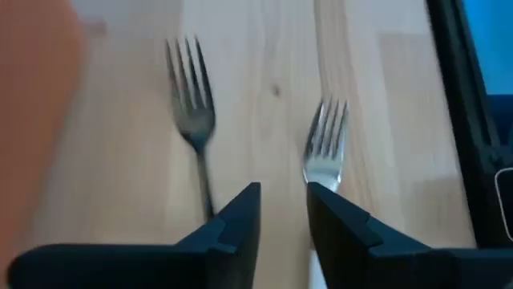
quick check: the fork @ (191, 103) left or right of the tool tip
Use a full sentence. From the hand's current position, the fork @ (191, 103) is to the left.
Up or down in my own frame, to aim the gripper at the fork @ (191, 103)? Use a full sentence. In the gripper frame, pointing straight at the fork @ (191, 103) requires the gripper to move up.
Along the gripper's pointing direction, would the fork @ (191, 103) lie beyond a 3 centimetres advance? yes
